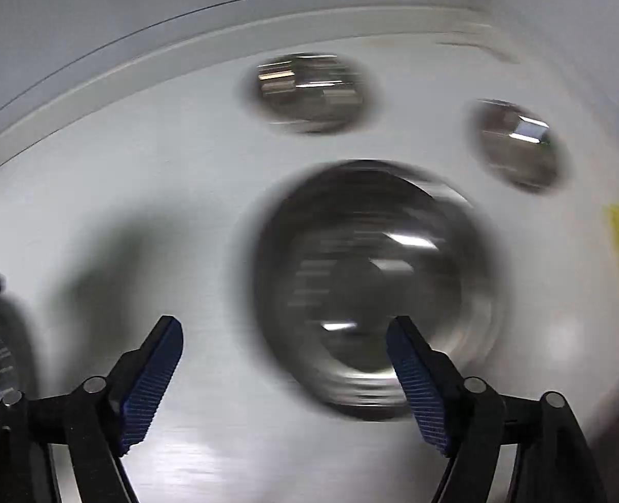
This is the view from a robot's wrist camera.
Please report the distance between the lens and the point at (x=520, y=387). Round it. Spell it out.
Eight inches.

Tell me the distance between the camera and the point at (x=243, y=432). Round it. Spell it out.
Eight inches.

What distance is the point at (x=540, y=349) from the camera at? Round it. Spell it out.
Eight inches.

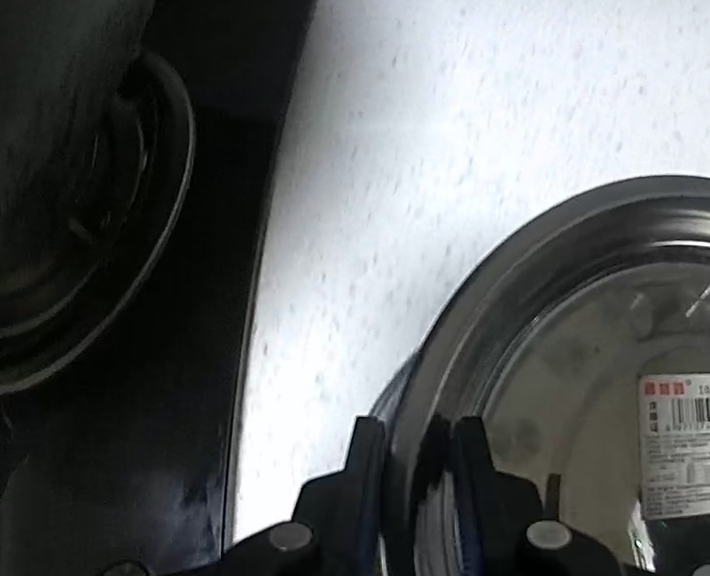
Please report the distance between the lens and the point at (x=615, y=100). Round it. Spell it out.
Eight inches.

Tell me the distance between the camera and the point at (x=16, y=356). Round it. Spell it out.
Seven inches.

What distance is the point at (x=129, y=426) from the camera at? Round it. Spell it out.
Seven inches.

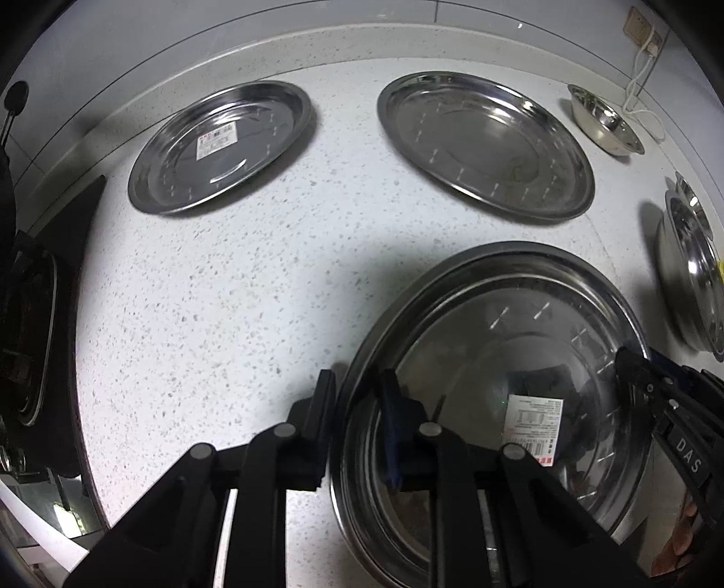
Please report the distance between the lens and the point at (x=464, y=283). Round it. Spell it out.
Five inches.

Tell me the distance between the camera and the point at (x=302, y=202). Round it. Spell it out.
Seven inches.

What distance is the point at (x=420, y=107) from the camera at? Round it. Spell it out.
Eight inches.

